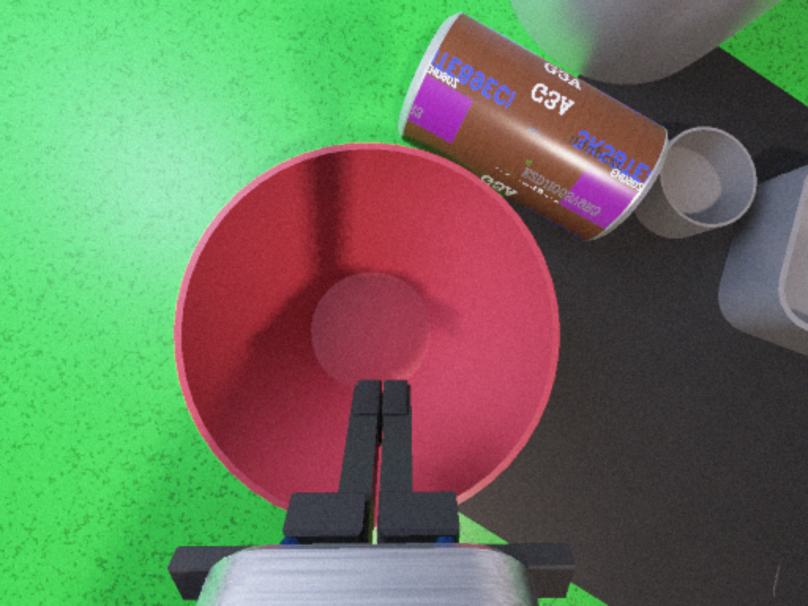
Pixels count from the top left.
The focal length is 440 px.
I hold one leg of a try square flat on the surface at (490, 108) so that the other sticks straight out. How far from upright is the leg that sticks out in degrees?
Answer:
approx. 28°
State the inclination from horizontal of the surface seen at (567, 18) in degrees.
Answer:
approx. 85°
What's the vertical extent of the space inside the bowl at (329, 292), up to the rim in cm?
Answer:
approx. 7.0 centimetres
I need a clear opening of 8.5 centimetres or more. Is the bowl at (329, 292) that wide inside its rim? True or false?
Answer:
true
